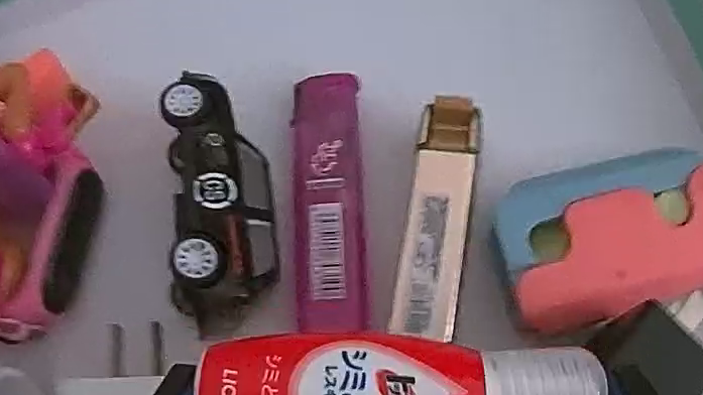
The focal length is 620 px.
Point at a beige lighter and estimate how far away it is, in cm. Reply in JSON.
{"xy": [451, 126], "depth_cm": 16.5}
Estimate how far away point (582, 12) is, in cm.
20.3
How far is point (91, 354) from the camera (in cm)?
16.7
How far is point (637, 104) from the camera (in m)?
0.191
